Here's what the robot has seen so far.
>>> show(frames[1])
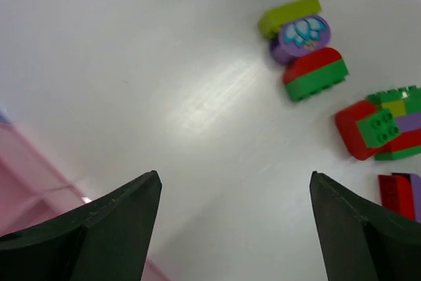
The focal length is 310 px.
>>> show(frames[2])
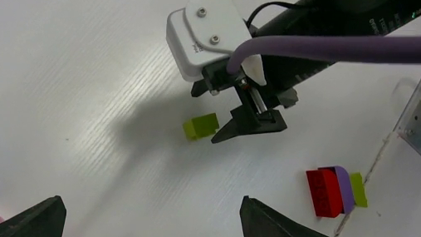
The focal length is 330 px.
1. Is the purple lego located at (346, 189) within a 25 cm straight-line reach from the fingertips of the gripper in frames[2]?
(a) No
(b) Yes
(a) No
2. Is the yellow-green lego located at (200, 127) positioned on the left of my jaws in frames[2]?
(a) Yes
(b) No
(b) No
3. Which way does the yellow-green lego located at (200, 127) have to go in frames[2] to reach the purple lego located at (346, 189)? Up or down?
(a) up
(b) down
(b) down
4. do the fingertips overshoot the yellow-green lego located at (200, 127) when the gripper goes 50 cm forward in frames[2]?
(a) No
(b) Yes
(b) Yes
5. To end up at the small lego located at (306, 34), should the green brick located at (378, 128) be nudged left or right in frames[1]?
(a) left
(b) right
(a) left
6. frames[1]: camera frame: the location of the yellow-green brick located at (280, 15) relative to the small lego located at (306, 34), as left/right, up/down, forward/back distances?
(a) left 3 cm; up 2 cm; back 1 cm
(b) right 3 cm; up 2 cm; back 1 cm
(a) left 3 cm; up 2 cm; back 1 cm
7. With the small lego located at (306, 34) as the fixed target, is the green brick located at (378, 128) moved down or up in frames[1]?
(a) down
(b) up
(b) up
